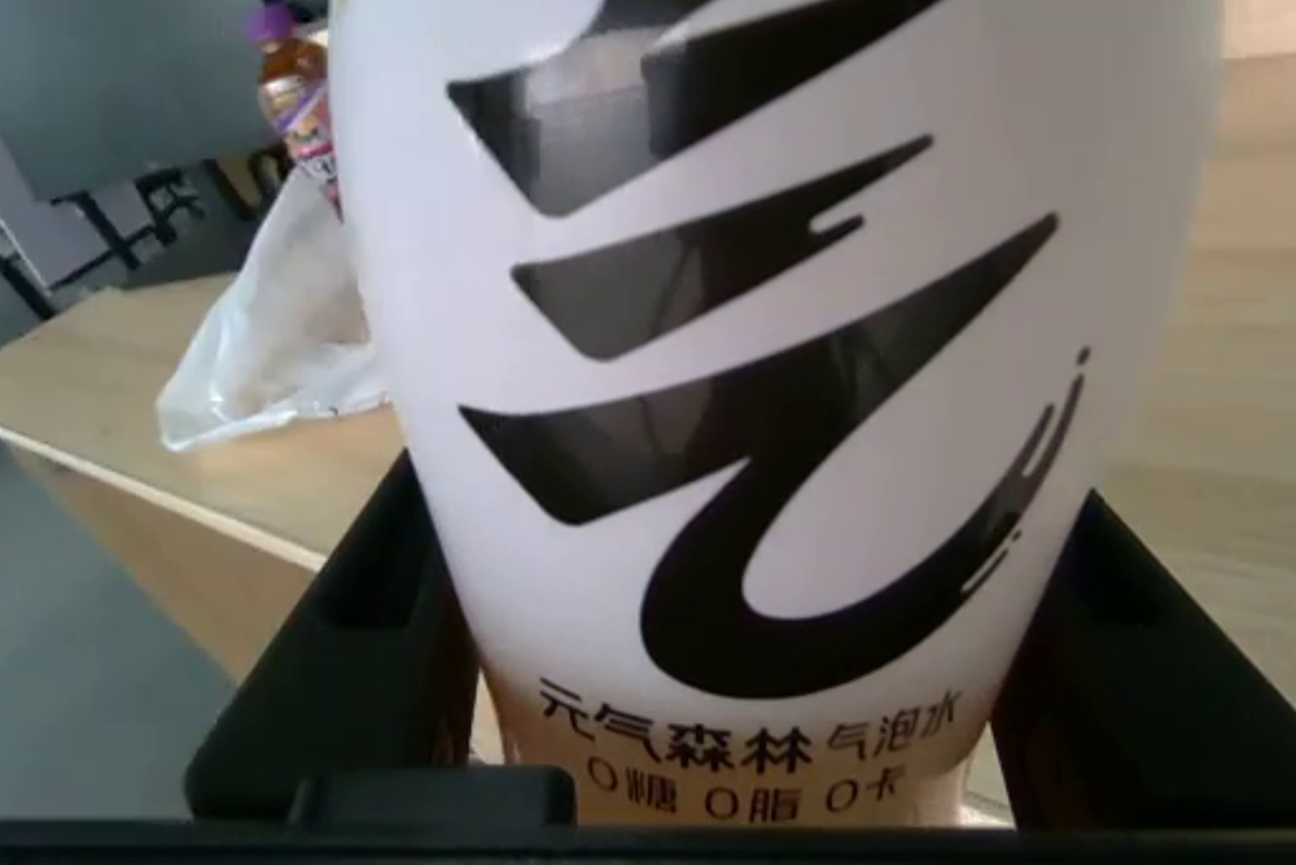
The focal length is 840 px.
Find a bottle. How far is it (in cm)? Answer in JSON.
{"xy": [775, 334], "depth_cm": 5.4}
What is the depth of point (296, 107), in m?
0.538
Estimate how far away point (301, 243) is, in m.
0.617
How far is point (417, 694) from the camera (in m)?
0.073
